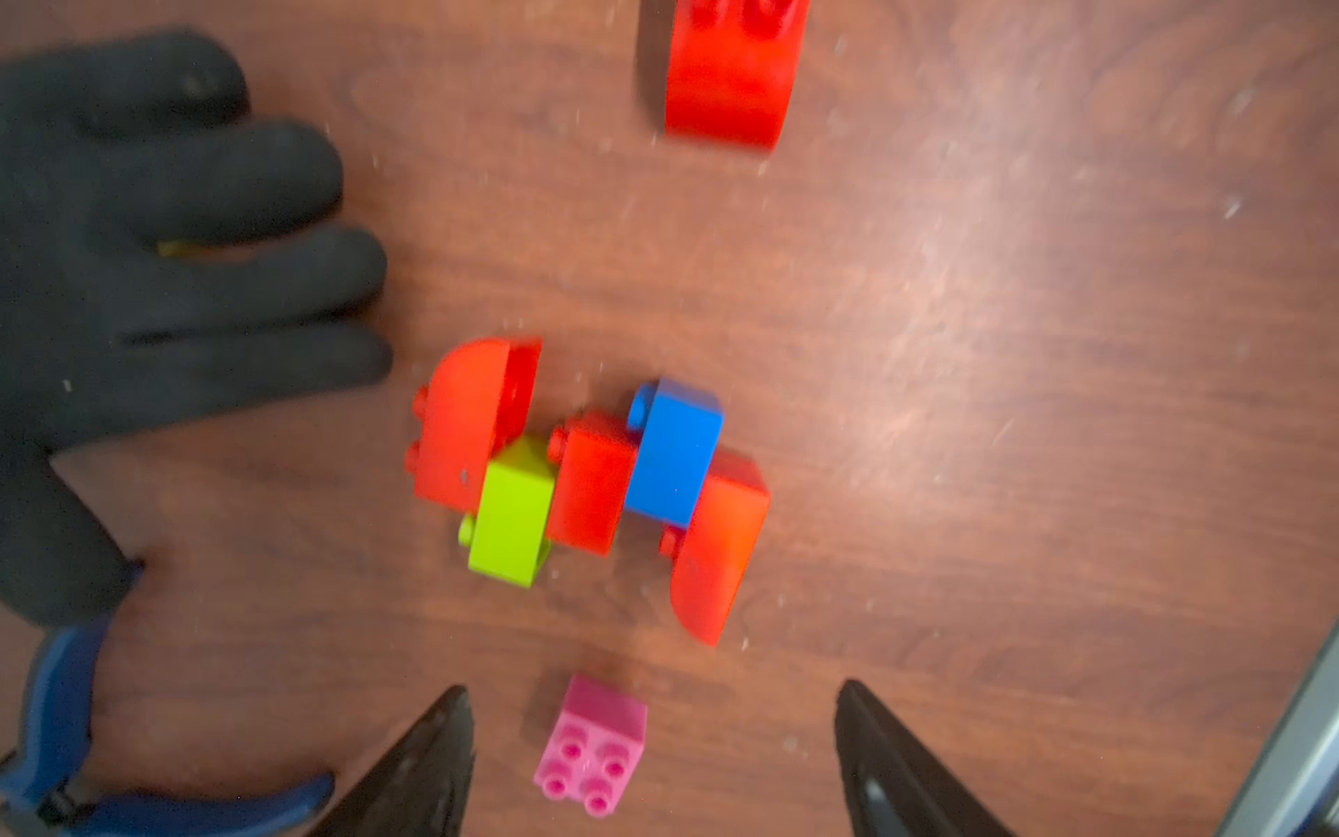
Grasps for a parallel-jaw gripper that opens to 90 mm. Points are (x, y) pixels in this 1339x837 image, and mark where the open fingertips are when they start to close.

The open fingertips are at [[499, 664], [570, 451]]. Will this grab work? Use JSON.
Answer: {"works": false, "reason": "finger_hits_object"}

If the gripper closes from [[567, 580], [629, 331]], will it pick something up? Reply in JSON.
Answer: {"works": true}

